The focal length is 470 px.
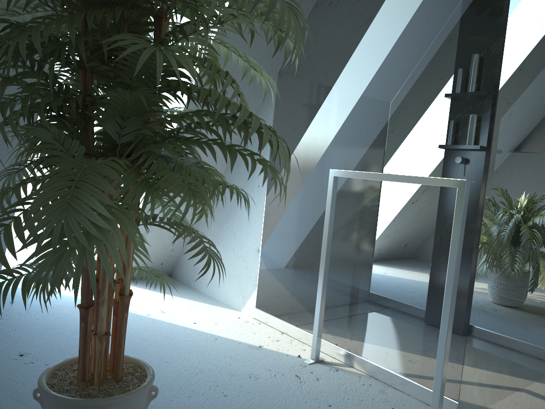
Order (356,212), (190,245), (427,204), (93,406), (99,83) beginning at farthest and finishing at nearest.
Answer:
(190,245)
(356,212)
(427,204)
(99,83)
(93,406)

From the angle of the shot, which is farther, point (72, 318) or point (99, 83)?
point (72, 318)

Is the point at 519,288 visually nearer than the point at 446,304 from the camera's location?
No

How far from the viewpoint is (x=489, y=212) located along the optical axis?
2.66 m

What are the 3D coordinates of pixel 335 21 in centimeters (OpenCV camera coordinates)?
(30, -87, 224)

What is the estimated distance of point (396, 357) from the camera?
192cm

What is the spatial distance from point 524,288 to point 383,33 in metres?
1.54

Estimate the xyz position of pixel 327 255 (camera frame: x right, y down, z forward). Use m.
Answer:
(0.24, 0.22, 2.07)

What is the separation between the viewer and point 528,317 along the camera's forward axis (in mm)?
2483

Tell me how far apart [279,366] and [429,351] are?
627mm

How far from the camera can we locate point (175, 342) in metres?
2.19

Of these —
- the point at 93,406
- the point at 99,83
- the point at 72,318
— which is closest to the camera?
the point at 93,406

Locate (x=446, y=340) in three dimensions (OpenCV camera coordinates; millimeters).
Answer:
(595, 465, 1615)

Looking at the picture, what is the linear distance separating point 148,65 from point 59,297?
2080mm

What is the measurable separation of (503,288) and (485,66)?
1.42 metres

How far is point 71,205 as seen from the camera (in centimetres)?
75

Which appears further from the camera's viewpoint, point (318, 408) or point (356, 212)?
point (356, 212)

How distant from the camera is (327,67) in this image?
2.27 metres

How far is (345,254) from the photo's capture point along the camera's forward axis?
7.04 ft

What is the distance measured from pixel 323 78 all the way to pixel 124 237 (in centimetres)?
141

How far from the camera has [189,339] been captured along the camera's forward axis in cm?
224

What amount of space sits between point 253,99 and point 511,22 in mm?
1482

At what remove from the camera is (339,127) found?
2197mm
